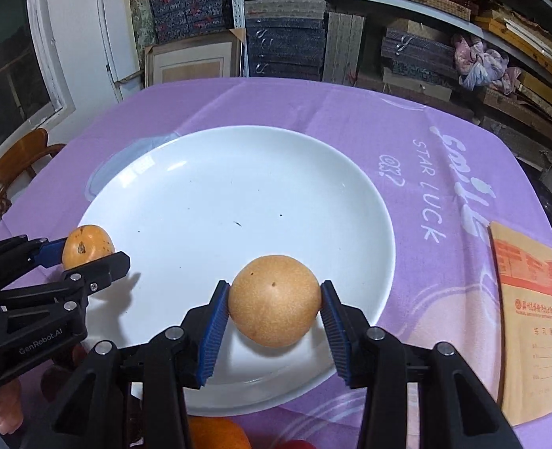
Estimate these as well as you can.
From this vantage point, how far off is point (362, 59) in centimeters? Answer in JSON.
Answer: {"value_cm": 96.6}
What depth does the camera see point (121, 263) at in centimeters? Answer in JSON.
Answer: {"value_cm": 13.9}
how far point (121, 263) from point (74, 165)
Use centimeters. Answer in JSON.
Answer: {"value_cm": 32.8}
Camera-to-point (326, 294) range in centimeters? Answer in JSON.
Answer: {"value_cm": 10.5}
